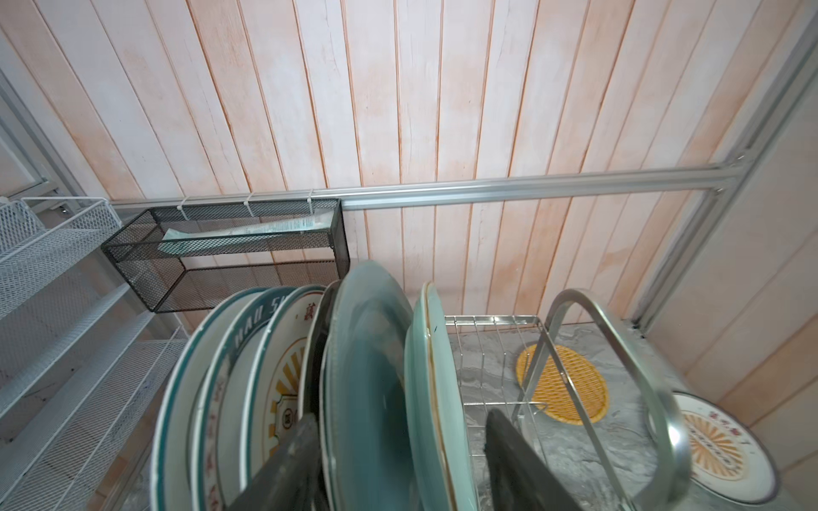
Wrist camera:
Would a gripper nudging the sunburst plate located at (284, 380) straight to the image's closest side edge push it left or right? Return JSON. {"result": "left"}
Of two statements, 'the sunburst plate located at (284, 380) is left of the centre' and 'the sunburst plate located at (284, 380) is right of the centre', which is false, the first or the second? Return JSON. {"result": "the second"}
